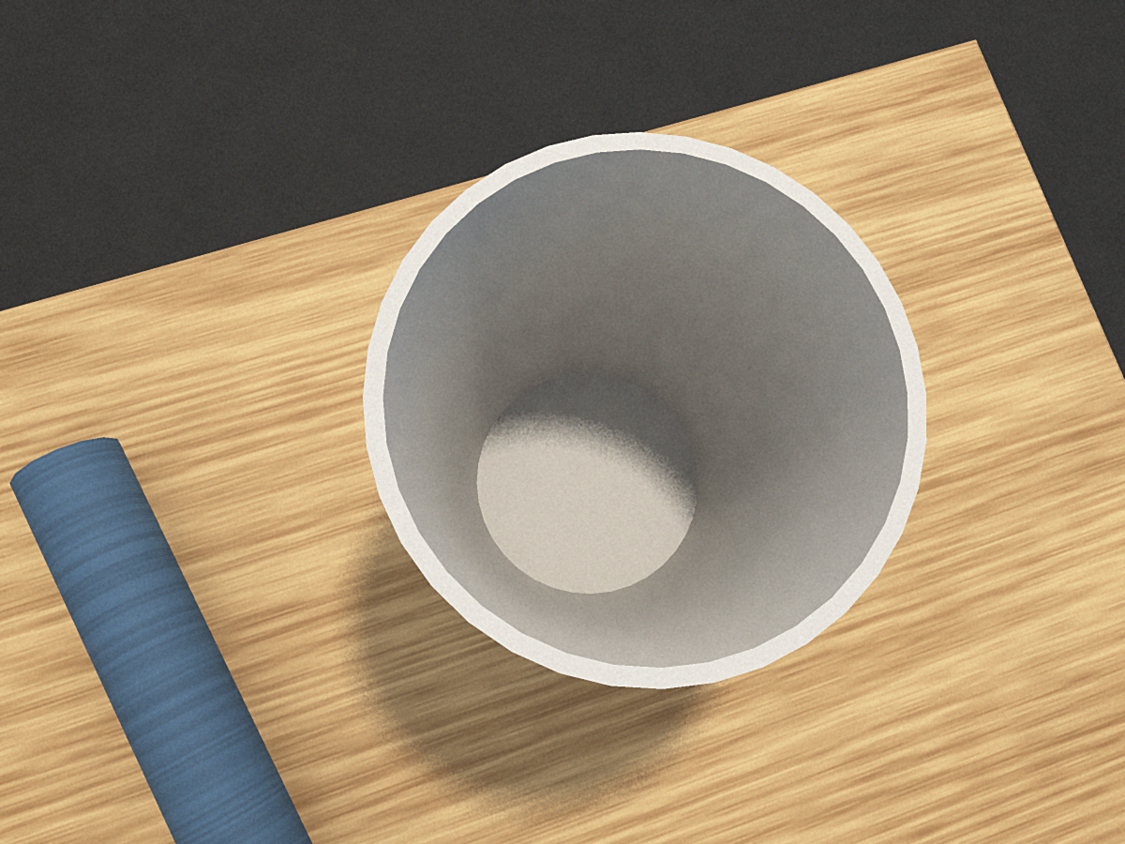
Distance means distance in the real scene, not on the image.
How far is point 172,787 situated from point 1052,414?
0.234 m

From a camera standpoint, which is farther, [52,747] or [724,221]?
[52,747]

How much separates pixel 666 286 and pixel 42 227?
1.202 metres

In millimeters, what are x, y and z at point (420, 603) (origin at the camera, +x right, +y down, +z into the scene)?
(-35, 45, 246)

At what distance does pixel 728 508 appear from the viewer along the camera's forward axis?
227 millimetres

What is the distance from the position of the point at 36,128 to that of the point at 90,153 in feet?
0.242

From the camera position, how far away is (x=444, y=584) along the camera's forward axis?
14.7 centimetres

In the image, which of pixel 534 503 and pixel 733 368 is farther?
pixel 534 503

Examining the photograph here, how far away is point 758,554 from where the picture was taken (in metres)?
0.195

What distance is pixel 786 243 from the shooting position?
6.82 inches

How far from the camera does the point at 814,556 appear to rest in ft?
0.558

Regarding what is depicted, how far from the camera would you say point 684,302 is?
0.685 ft

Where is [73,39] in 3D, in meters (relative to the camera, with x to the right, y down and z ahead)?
(-0.609, -0.476, 1.249)

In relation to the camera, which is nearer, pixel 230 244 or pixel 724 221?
pixel 724 221

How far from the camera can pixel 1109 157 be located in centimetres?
132.4

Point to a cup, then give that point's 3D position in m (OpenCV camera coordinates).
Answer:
(645,410), at (0.021, -0.003, 0.256)

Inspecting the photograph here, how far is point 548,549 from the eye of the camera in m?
0.247

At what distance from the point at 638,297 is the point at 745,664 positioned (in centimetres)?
9.1
